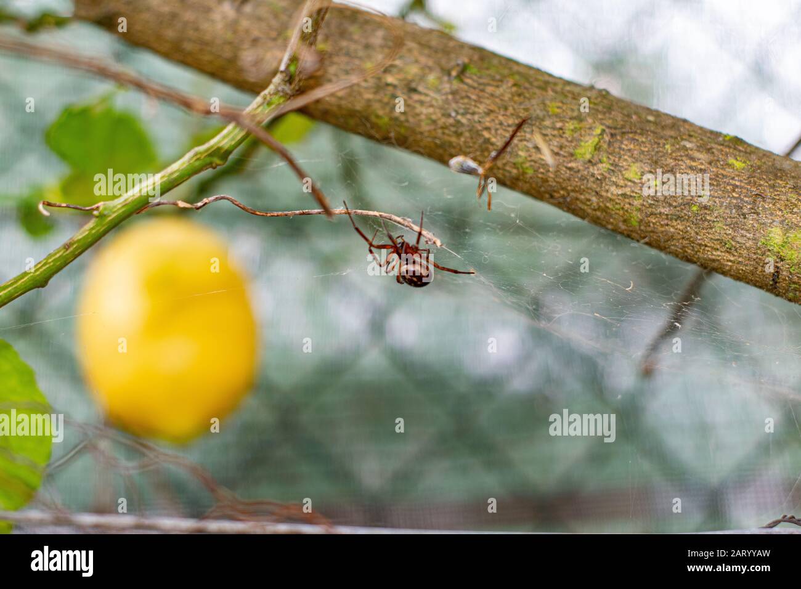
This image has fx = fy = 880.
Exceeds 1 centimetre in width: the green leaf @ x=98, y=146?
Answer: Yes.
